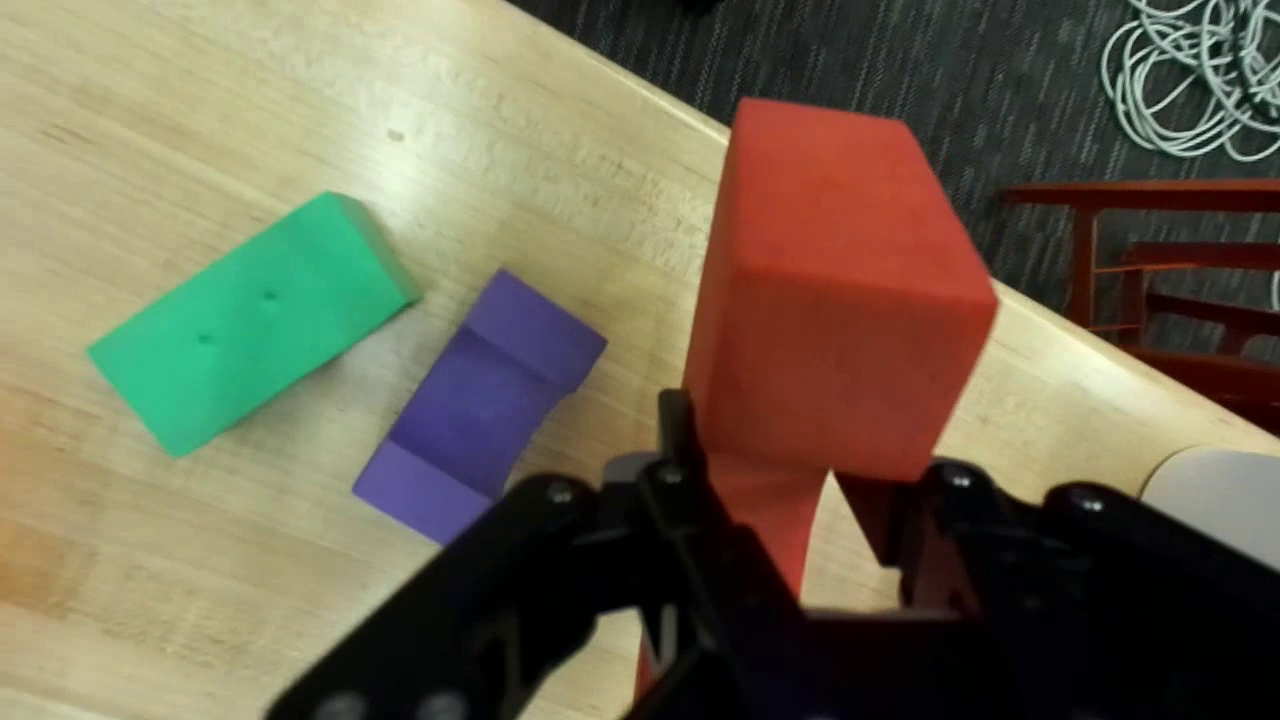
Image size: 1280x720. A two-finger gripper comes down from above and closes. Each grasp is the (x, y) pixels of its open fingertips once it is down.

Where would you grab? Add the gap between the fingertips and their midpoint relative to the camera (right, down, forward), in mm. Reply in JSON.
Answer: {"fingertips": [[348, 424], [607, 380]], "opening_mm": 82, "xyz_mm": [-51, 13, 233]}

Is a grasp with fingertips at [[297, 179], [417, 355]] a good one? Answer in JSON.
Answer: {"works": true}

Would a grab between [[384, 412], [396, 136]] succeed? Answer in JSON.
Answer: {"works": false, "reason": "blocked"}

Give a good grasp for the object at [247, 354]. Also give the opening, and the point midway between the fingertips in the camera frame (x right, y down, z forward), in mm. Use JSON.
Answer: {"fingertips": [[220, 234], [347, 397]], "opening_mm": 59, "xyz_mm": [-107, -12, 220]}

